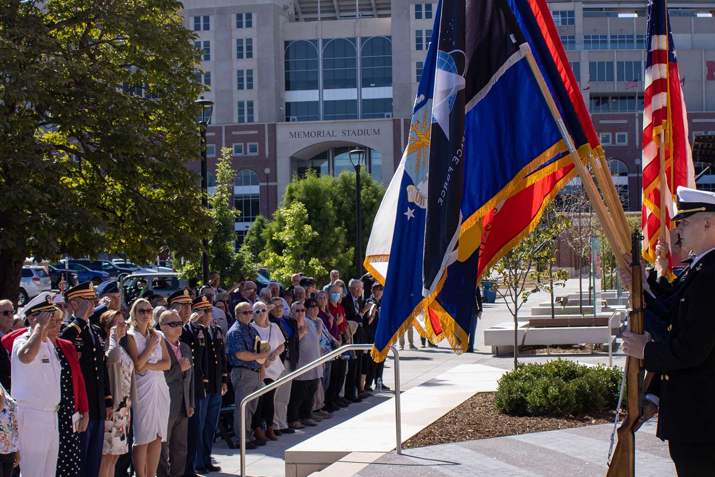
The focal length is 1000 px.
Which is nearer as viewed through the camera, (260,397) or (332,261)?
(260,397)

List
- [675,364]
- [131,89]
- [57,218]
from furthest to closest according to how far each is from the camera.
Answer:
[131,89] → [57,218] → [675,364]

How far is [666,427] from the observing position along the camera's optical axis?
4839 mm

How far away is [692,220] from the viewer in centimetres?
491

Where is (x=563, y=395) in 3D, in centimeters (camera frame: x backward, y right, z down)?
(-1161, 241, 184)

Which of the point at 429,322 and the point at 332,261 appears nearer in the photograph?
the point at 429,322

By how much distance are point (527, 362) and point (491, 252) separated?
12113 millimetres

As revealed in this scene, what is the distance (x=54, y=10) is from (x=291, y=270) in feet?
53.7

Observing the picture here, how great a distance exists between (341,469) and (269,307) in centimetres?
536

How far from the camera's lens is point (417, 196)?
705 centimetres

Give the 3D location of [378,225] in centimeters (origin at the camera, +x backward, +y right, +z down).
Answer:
(-921, 19, -12)

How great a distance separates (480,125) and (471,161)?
0.82 feet

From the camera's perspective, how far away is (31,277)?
4385 cm

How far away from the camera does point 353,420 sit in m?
12.1

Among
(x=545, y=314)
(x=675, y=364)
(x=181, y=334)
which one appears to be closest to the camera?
(x=675, y=364)

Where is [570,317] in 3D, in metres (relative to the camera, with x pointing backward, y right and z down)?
(-25.08, 5.37, 1.98)

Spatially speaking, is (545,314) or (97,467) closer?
(97,467)

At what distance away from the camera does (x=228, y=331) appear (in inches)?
531

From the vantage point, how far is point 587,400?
11922 millimetres

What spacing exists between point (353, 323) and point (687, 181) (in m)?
9.18

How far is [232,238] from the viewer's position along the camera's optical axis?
3124 cm

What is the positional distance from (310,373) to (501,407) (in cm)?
340

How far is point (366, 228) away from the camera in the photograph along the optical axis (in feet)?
185
